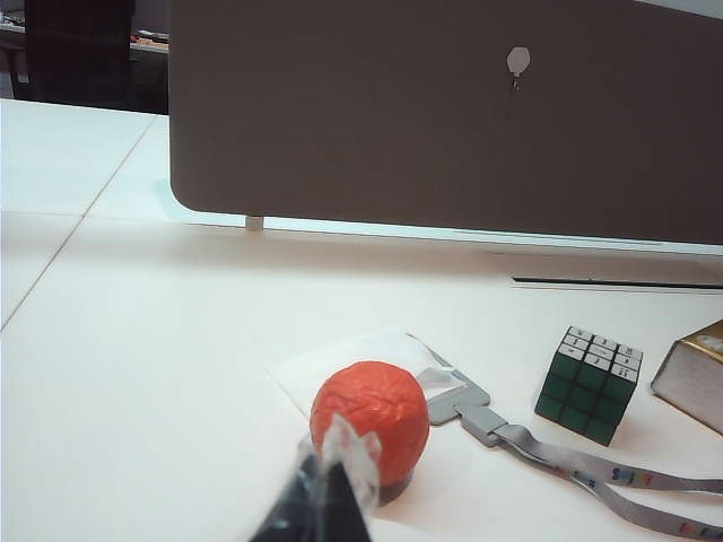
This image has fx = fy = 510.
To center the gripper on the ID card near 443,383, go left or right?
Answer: right
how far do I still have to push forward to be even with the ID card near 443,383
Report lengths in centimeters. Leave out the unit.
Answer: 25.6
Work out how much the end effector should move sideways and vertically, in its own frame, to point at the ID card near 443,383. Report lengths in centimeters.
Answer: right: 6.5; down: 20.1
